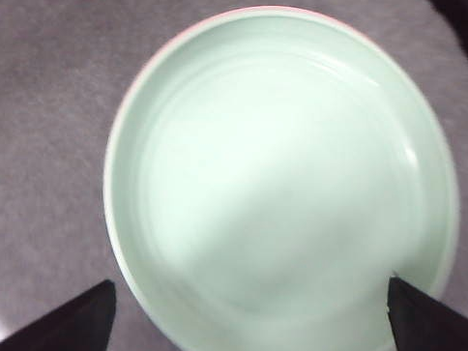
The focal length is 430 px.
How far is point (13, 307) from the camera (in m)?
0.23
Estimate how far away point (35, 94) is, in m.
0.24
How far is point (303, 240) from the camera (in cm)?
26.3
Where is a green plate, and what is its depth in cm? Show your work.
Pixel: (282, 195)
Opposite edges: (169, 337), (389, 56)
Size in the image = sqrt((389 - 169)**2 + (337 - 56)**2) = 357 px
True size ~ 20.1 cm
Depth = focal length * true size / size in the image = 430 * 20.1 / 357 = 24.2 cm
